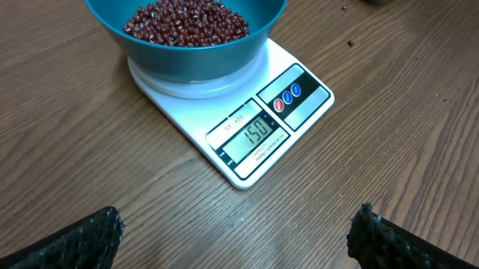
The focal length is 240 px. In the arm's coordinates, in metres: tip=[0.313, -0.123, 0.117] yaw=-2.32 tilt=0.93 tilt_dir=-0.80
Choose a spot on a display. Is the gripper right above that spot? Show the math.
Display: at (251, 136)
Going straight down, the gripper lands at: (228, 241)
Offset right in the image ≈ 0.018 m
Offset up in the image ≈ 0.092 m
Image right, in the arm's axes = (cos(yaw), sin(yaw)) = (cos(-2.32), sin(-2.32)) = (-0.681, -0.732)
Image up, in the arm's axes = (-sin(yaw), cos(yaw)) = (0.732, -0.681)
Move = offset right × image right + offset up × image up = 0.018 × (-0.681, -0.732) + 0.092 × (0.732, -0.681) = (0.055, -0.076) m
Target = tip + move = (0.313, -0.123) + (0.055, -0.076) = (0.368, -0.199) m
Distance to move = √(0.055² + (-0.076)²) = 0.094 m
Lined up (within 0.02 m)? 0.094 ≥ 0.02, so no
